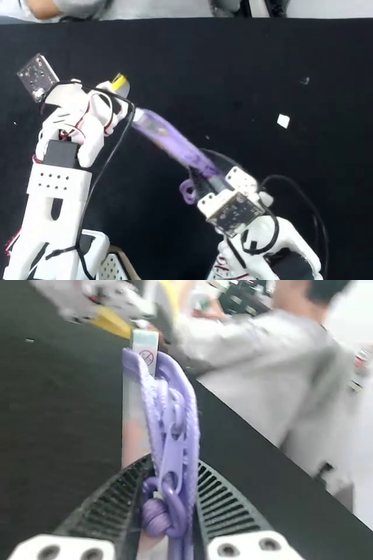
point <191, 328> depth value (cm): 57.4
point <101, 440> depth estimate (cm): 32.6
depth reading for point <98, 342> (cm): 46.4
point <310, 547> distance from viewpoint (cm): 34.9
distance camera to point <112, 425> (cm): 35.0
more distant of point <24, 384> / point <78, 544>: point <24, 384>
